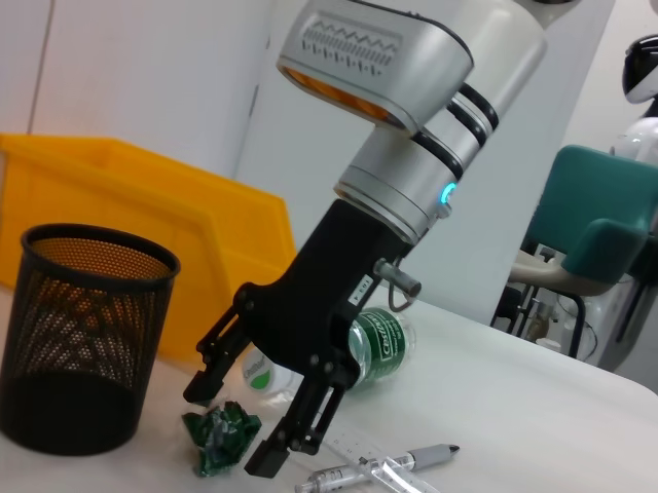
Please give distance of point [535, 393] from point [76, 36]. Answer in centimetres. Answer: 52.9 cm.
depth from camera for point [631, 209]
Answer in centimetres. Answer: 156.3 cm.
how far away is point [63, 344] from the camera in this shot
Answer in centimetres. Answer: 32.2 cm.
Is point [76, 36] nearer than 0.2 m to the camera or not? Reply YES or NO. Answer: NO.
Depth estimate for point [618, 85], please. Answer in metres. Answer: 2.462 m.
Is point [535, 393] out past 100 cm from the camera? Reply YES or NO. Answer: NO.
